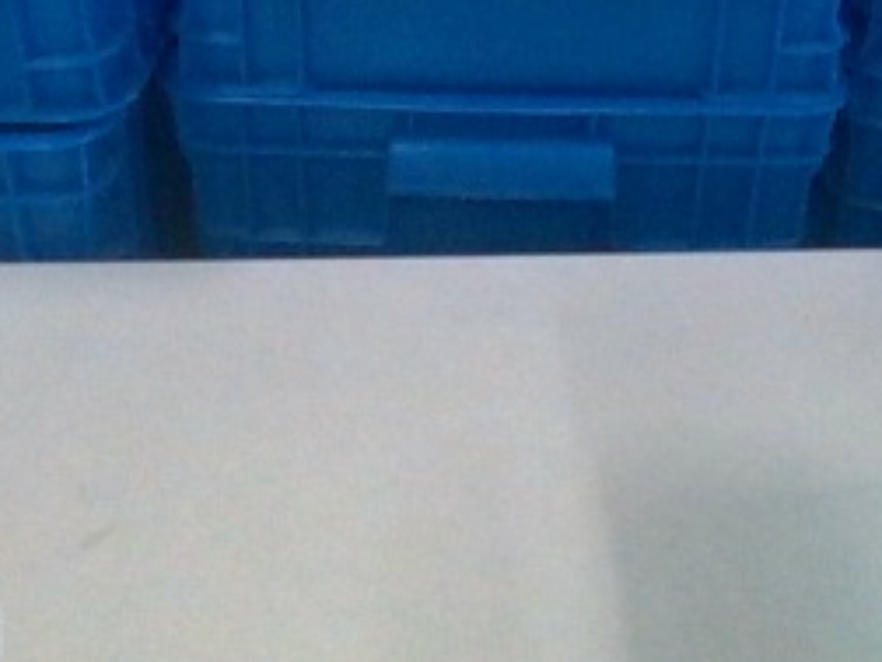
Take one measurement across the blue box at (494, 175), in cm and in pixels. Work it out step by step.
Physical size ≈ 29.3 cm
Edge pixels: (189, 169), (811, 182)
Size in pixels = √((811 - 189)² + (182 - 169)²) = 622 px
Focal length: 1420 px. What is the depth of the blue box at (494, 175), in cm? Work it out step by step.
Depth = focal length × physical size / size in pixels = 1420 × 29.3 / 622 = 66.9 cm
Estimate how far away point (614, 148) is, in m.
0.649
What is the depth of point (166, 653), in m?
0.422
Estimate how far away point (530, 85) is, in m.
0.640
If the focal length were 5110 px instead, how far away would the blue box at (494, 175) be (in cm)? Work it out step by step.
Depth = focal length × physical size / size in pixels = 5110 × 29.3 / 622 = 240.7 cm
